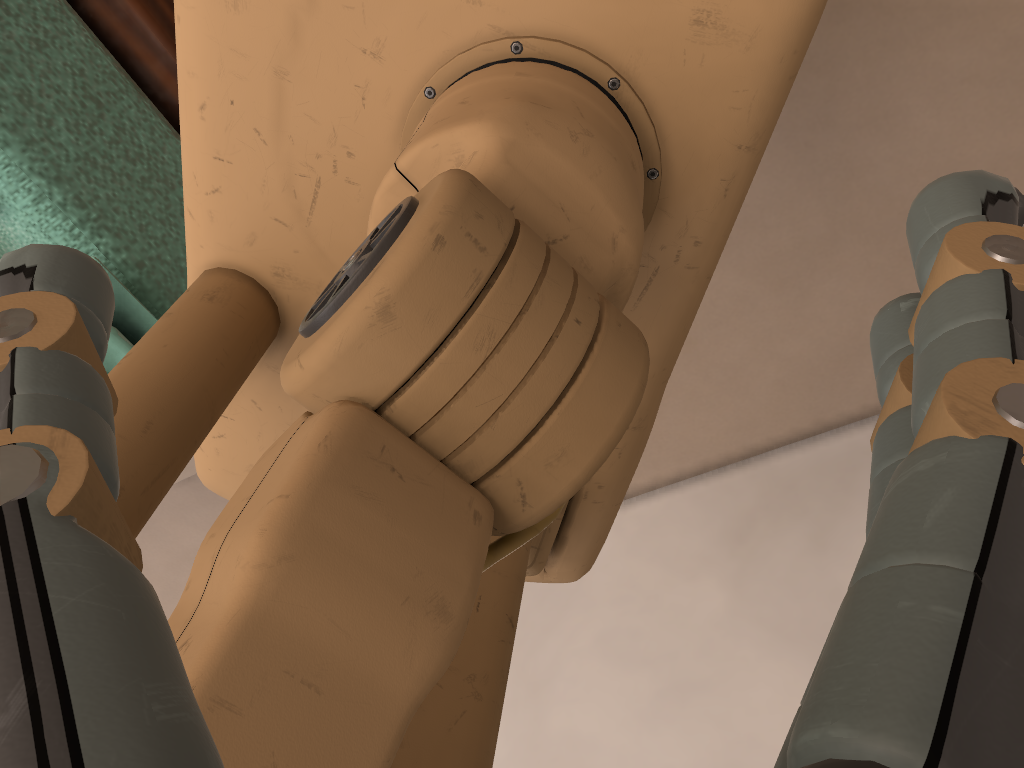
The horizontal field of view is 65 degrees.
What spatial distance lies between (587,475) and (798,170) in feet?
4.35

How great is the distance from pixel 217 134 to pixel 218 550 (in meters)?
0.25

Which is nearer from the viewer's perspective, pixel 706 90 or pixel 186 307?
pixel 706 90

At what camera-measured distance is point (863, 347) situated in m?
1.59

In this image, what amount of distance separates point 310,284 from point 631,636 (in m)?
1.34

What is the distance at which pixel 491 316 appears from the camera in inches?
8.35

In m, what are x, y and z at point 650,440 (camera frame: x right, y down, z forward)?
(0.311, 0.127, 1.806)

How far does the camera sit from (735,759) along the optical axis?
128.9cm

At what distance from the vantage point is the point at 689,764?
1.33 metres

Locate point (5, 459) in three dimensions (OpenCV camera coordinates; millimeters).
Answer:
(-49, 7, 79)

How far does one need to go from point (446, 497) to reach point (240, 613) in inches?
2.48

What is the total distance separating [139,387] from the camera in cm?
34.7

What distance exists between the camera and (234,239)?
1.372 ft

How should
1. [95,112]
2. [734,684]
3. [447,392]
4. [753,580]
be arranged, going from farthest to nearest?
[753,580], [734,684], [95,112], [447,392]

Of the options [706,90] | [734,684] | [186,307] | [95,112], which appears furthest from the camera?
[734,684]

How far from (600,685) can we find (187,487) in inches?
48.19

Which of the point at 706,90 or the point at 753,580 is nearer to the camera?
the point at 706,90

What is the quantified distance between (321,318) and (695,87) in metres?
0.20

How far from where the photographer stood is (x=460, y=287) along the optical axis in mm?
209

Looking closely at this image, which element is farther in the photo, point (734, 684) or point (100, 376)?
point (734, 684)

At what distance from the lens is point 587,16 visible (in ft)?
1.08

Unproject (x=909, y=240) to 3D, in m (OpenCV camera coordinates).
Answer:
(0.053, -0.019, 0.108)

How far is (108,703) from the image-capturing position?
2.39 inches
